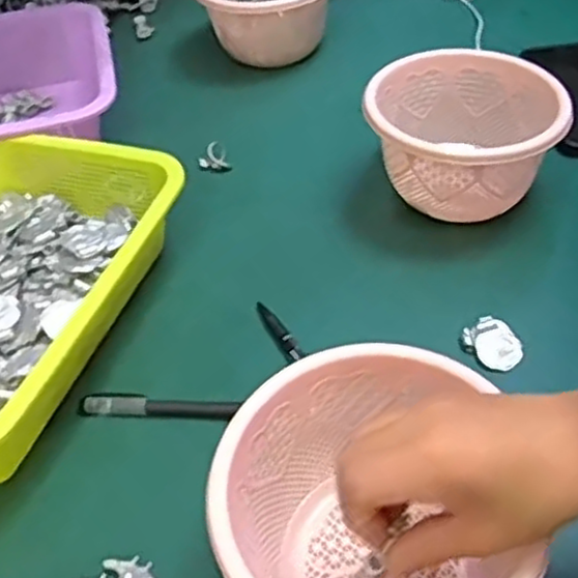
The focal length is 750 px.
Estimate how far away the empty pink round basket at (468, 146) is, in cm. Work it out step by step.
Opposite edges: (363, 116), (573, 116)
True size ≈ 16.3 cm
Apparent size = 573 − 363 = 210 px
Depth = focal length × true size / apparent size = 750 × 16.3 / 210 = 58.2 cm
